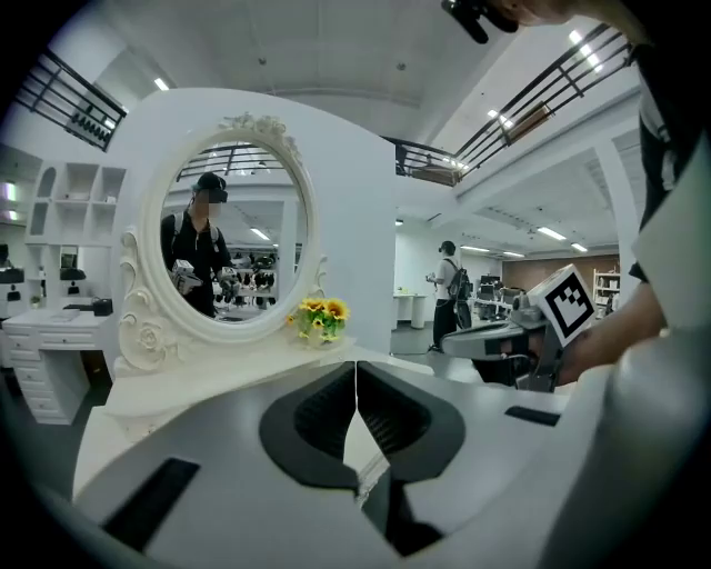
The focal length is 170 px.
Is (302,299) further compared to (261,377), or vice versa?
(302,299)

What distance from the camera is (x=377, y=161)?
92.2 centimetres

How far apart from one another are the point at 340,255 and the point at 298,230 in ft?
0.875

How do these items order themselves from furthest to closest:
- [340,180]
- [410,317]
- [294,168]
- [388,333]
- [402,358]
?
1. [410,317]
2. [402,358]
3. [388,333]
4. [340,180]
5. [294,168]

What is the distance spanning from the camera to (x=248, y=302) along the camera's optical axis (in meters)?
0.449

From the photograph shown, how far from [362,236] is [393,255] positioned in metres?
0.248

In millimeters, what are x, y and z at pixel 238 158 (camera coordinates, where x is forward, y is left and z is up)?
(366, 338, 366)

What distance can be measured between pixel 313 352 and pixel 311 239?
38.9 centimetres

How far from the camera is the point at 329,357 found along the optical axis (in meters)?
0.520

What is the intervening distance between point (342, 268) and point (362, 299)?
210 mm

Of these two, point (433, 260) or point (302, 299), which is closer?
point (302, 299)

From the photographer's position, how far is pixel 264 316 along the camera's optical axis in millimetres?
474

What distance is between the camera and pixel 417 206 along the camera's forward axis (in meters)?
2.729

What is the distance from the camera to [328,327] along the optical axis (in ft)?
1.611

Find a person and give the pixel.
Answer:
(443, 293)

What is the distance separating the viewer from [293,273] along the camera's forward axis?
55.8cm

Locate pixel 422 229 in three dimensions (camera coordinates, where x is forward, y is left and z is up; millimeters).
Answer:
(3842, -1702, 1315)

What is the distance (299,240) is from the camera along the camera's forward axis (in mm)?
565
